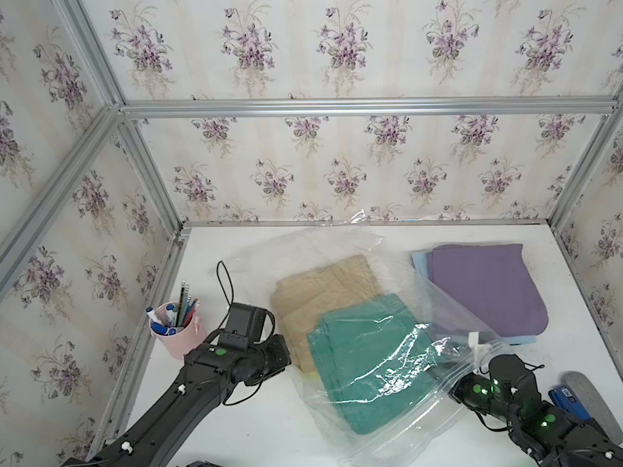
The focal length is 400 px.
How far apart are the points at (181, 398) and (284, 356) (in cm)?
25.5
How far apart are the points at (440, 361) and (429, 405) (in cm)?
7.9
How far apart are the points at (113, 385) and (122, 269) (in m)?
0.276
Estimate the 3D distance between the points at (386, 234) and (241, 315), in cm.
65.9
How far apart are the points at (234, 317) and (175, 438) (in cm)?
21.8
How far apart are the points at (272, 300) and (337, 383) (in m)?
0.304
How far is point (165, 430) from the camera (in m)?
0.469
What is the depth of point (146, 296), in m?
1.104
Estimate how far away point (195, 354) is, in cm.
59.5
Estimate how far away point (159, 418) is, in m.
0.482
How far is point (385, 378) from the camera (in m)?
0.752
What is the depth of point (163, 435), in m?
0.464
